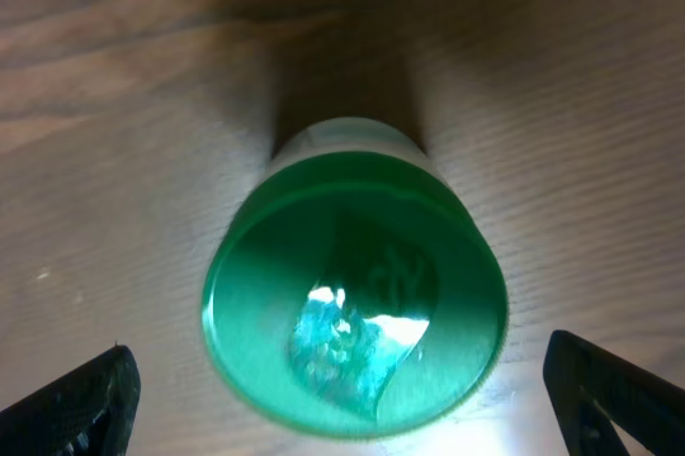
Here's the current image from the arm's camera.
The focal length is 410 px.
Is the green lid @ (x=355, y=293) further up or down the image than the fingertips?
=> Up.
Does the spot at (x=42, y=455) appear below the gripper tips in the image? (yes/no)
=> Yes.
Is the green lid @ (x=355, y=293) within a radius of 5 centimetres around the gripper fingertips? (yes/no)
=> Yes.
